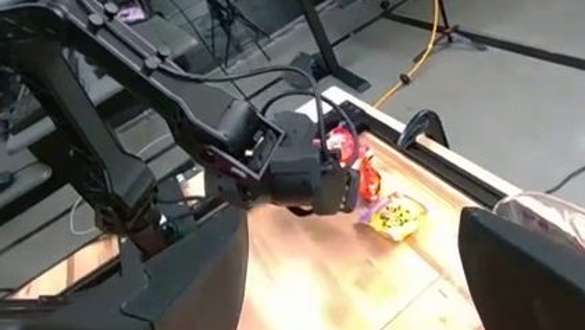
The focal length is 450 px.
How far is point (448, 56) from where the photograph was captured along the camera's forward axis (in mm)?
2419

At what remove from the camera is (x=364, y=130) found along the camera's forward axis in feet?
2.38

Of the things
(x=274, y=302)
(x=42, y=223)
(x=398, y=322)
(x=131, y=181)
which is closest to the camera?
(x=398, y=322)

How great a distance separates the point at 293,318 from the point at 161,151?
252.9cm

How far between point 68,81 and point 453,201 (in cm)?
46.6

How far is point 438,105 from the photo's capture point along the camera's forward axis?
2129 millimetres

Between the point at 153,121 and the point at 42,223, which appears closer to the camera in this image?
the point at 42,223

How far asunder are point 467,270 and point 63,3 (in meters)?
0.44

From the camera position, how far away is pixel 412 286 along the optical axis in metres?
0.48

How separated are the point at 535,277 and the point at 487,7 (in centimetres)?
300.5

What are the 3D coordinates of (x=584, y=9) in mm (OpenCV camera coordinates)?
(1524, -812, 2229)

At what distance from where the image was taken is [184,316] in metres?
0.07

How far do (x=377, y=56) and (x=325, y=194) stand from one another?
8.062ft

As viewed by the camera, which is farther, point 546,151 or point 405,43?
point 405,43

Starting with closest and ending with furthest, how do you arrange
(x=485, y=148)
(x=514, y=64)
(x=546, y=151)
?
1. (x=546, y=151)
2. (x=485, y=148)
3. (x=514, y=64)

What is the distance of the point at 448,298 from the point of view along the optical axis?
17.63 inches

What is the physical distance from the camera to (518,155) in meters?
1.69

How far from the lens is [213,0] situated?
3.54 metres

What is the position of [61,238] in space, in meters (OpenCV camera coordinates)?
(-1.288, 0.411, 2.608)

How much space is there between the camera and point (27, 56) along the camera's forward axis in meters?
0.46

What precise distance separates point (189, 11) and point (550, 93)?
2774mm

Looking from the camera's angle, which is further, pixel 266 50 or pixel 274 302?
pixel 266 50

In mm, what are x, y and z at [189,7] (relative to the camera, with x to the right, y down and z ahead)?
(-819, -1261, 3619)
